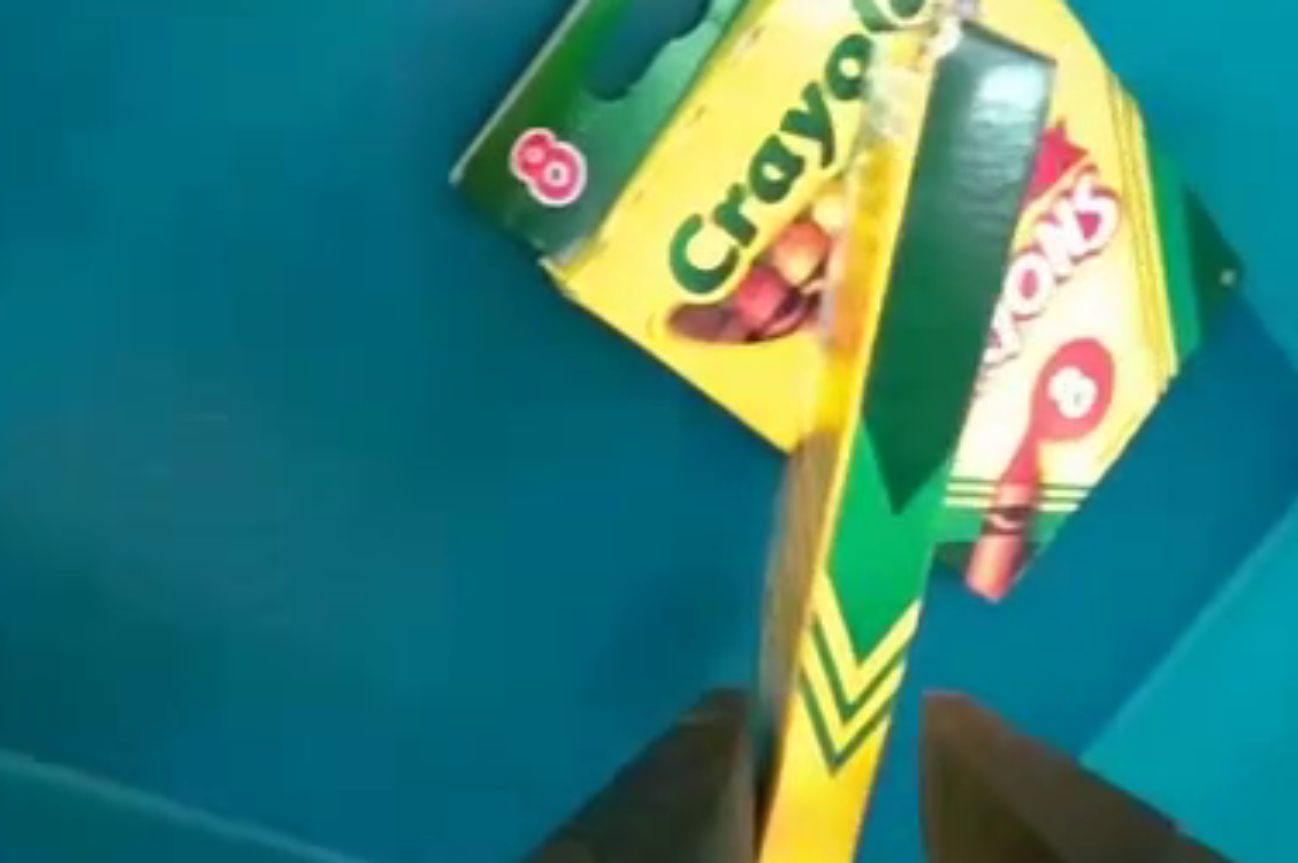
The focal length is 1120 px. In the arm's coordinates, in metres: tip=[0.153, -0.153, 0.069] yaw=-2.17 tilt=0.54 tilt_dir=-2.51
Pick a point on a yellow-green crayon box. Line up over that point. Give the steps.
Yellow-green crayon box: at (837, 564)
Spot straight below the gripper: (571, 462)
Gap right in the picture ≈ -0.006 m, after correcting for the viewing angle (in raw pixels, the point is right of the landing spot)
Gap up in the picture ≈ 0.024 m, after correcting for the viewing angle (in raw pixels, the point is below the landing spot)
Picture right, in the arm's axes = (cos(yaw), sin(yaw)) = (cos(-2.17), sin(-2.17)) = (-0.564, -0.826)
Picture up, in the arm's axes = (-sin(yaw), cos(yaw)) = (0.826, -0.564)
Move = gap right * picture right + gap up * picture up = -0.006 * (-0.564, -0.826) + 0.024 * (0.826, -0.564) = (0.023, -0.009) m
Goal = tip + move = (0.153, -0.153) + (0.023, -0.009) = (0.176, -0.162) m
Distance to move = sqrt(0.023^2 + (-0.009)^2) = 0.025 m
Lined up before the move (within 0.02 m)? 0.025 >= 0.02, so no
